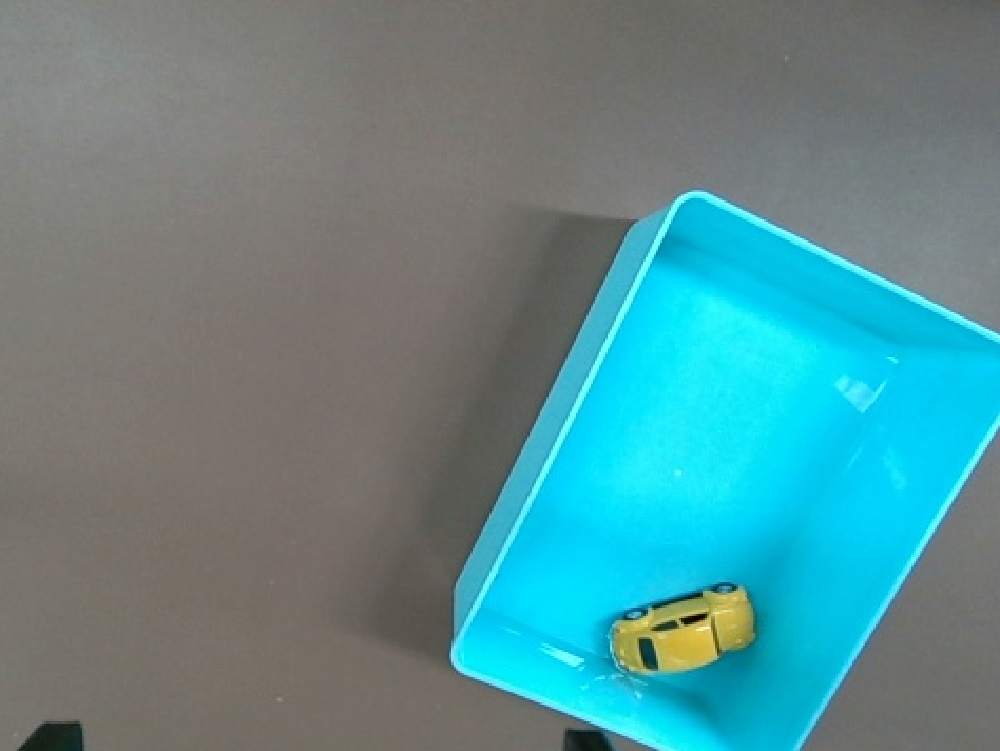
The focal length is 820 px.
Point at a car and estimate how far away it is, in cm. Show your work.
Pixel: (678, 636)
Edges: (612, 653), (754, 612)
Span in the image = sqrt((754 - 612)**2 + (653 - 612)**2) = 148 px
Physical span ~ 10.7 cm
Depth = focal length * physical span / span in the image = 820 * 10.7 / 148 = 59.3 cm
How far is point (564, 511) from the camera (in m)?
0.601
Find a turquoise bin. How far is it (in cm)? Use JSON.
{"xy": [766, 420], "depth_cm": 58.7}
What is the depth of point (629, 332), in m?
0.572
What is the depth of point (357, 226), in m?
0.554
